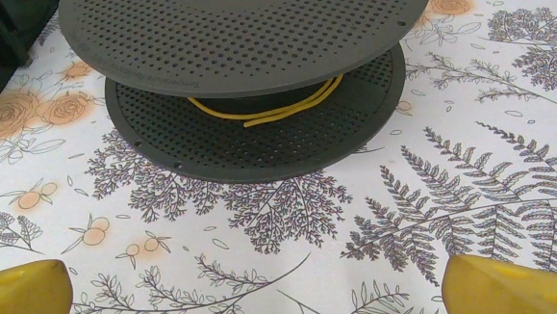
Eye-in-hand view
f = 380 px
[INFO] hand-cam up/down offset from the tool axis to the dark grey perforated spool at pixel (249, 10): up: 4.9 cm
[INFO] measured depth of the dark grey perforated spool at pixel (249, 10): 18.2 cm
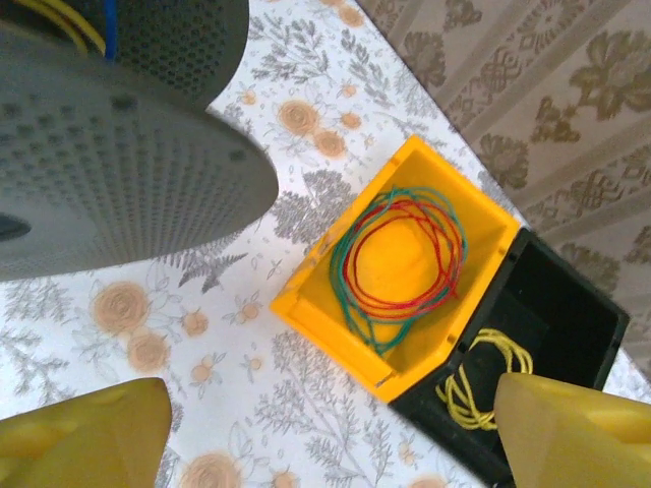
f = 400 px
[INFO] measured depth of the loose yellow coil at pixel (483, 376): 36.2 cm
